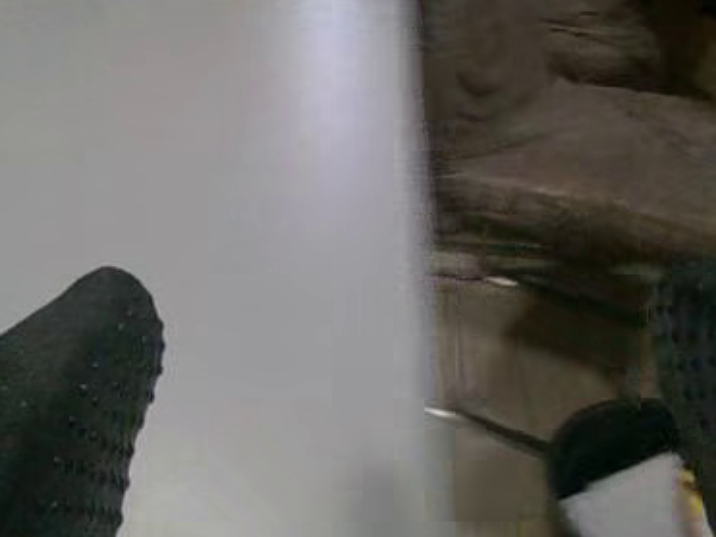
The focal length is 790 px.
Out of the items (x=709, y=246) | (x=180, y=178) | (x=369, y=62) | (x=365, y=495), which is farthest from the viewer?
(x=709, y=246)

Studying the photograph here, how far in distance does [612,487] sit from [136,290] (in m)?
0.865

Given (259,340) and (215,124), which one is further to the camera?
(215,124)

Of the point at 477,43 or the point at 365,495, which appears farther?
the point at 477,43

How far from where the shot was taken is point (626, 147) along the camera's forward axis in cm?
93.5

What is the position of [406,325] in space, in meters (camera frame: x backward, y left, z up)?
(-0.286, -0.017, -0.021)

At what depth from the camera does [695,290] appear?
0.093 meters

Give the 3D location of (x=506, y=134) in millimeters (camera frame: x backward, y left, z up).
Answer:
(-961, -181, 163)

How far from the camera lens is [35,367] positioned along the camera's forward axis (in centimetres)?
7.3

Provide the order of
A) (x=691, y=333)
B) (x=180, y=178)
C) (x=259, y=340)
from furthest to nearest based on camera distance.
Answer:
1. (x=180, y=178)
2. (x=259, y=340)
3. (x=691, y=333)

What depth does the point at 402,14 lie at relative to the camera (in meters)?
0.565

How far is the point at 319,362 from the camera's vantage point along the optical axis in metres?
0.268

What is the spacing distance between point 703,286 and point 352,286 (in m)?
0.217

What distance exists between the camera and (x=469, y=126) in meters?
0.926

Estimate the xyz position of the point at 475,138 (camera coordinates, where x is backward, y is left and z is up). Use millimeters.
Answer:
(-932, -139, 154)

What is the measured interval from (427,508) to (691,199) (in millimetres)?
731

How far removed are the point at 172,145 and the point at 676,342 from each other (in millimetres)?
336

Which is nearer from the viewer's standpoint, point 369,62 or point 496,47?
point 369,62

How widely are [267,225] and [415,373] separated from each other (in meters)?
0.108

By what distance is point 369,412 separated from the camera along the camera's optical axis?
25.0cm

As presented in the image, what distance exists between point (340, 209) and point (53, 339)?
0.897 ft

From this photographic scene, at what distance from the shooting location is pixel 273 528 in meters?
0.213

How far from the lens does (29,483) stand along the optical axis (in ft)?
0.213
